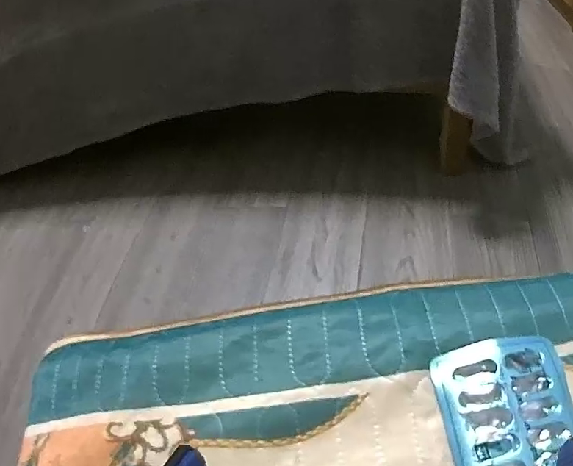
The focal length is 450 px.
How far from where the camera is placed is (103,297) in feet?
2.044

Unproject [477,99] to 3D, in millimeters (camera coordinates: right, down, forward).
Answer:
(221, -171, 503)

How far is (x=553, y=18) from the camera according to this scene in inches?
49.97

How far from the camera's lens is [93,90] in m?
0.700

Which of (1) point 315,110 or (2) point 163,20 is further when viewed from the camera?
(1) point 315,110

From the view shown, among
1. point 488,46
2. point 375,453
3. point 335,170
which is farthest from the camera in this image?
point 335,170

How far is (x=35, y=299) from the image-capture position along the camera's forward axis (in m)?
0.654

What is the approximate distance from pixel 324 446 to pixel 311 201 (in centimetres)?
50.7

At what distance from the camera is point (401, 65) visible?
0.566 m

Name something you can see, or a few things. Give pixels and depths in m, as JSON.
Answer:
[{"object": "bed", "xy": [162, 20], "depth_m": 0.599}, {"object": "blue blister pack", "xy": [502, 434], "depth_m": 0.175}]

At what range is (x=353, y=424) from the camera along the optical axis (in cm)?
20.0

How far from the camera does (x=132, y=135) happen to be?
932 millimetres

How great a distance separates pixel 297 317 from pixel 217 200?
1.640 feet

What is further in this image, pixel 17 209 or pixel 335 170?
pixel 17 209

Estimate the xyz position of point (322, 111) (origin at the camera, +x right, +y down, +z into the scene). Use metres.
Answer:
(0.063, -0.239, 0.865)

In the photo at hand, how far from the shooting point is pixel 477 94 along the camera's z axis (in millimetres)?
500

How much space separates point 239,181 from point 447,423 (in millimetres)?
601

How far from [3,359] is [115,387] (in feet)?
1.656
